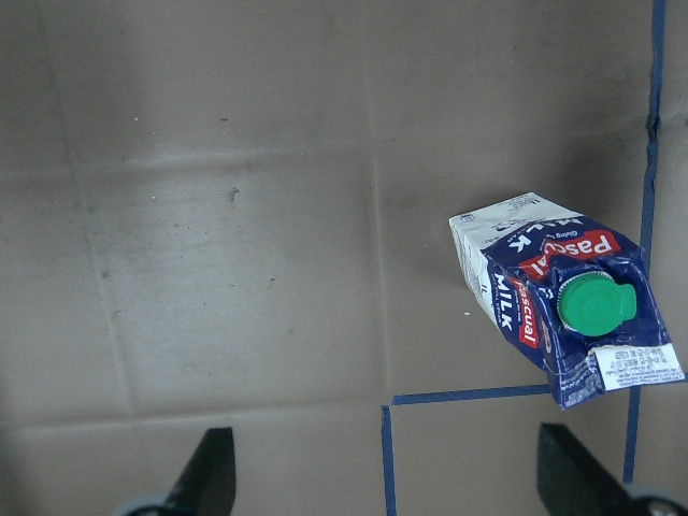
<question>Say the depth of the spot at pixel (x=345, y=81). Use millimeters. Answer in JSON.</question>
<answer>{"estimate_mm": 400}</answer>
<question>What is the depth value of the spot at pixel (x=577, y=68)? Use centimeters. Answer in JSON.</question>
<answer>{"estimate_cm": 39.6}</answer>
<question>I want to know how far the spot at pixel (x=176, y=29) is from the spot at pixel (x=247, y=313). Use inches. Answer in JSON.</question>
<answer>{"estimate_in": 9.5}</answer>
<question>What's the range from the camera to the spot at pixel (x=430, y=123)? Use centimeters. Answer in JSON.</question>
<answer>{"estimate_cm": 40.8}</answer>
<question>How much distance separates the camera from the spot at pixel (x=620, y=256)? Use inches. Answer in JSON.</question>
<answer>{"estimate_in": 10.0}</answer>
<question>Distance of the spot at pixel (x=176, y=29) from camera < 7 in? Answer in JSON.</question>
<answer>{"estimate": false}</answer>
